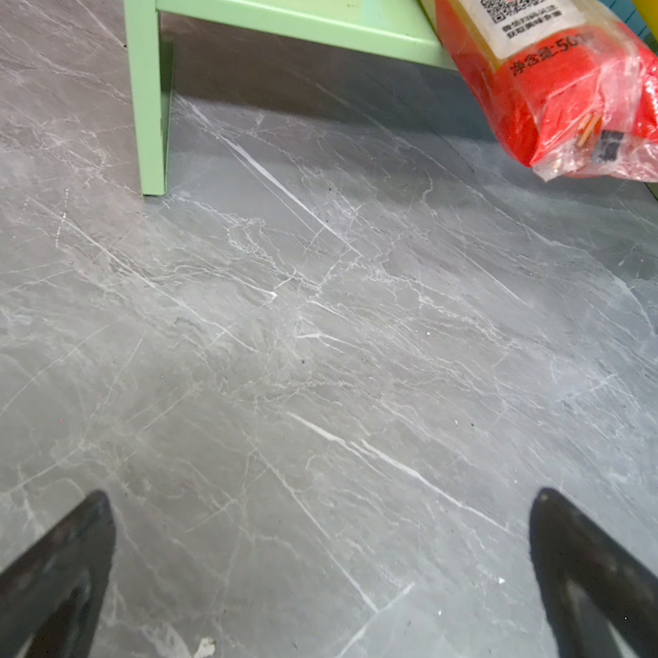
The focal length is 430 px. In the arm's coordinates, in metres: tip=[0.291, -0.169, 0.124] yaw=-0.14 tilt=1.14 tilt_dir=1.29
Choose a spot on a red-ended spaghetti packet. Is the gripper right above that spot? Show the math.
Red-ended spaghetti packet: at (566, 80)
Where the gripper would land: (239, 569)
Error right in the picture: about 0.078 m
Error up in the picture: about 0.127 m
Picture right, in the arm's axes = (cos(yaw), sin(yaw)) = (cos(-0.14), sin(-0.14)) = (0.990, -0.140)
Picture up, in the arm's axes = (-sin(yaw), cos(yaw)) = (0.140, 0.990)
Move = error right * picture right + error up * picture up = 0.078 * (0.990, -0.140) + 0.127 * (0.140, 0.990) = (0.095, 0.115) m
Target = tip + move = (0.291, -0.169) + (0.095, 0.115) = (0.386, -0.054) m
Distance to move = sqrt(0.095^2 + 0.115^2) = 0.149 m
Lined up (within 0.02 m)? 0.149 >= 0.02, so no
